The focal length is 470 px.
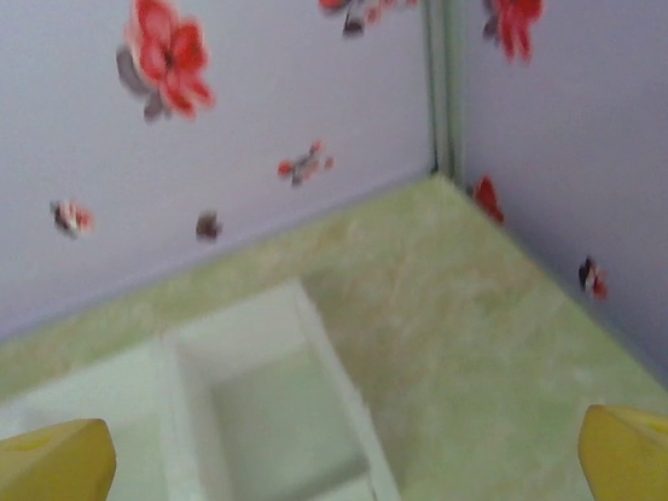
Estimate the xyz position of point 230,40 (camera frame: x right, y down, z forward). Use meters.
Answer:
(-0.101, -0.205, 0.457)

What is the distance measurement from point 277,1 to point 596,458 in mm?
470

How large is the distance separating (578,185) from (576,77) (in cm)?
9.6

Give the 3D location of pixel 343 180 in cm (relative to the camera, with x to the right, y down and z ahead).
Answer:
(1.2, -8.9, 60.0)

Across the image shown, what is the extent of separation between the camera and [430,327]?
17.02 inches

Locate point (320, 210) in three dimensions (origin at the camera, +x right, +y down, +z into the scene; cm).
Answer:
(-1.7, -5.1, 60.8)

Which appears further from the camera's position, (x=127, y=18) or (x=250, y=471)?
(x=127, y=18)

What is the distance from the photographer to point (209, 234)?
0.58 meters

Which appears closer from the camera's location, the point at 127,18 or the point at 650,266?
the point at 650,266

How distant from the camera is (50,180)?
475 mm

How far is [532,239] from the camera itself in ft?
1.72

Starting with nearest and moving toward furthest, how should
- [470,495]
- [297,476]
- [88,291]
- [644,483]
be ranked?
[644,483] < [470,495] < [297,476] < [88,291]

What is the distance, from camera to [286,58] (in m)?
0.49

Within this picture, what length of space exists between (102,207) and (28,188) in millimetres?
70

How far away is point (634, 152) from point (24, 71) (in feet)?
1.68

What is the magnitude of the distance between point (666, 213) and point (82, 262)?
572 millimetres

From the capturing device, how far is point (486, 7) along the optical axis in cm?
44.6

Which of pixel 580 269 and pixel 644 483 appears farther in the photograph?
pixel 580 269

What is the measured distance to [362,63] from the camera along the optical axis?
20.39 inches

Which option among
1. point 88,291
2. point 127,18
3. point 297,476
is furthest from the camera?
point 88,291

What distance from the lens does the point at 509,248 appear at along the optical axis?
48.4 centimetres

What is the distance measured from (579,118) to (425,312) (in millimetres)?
213

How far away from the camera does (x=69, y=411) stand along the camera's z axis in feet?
1.23
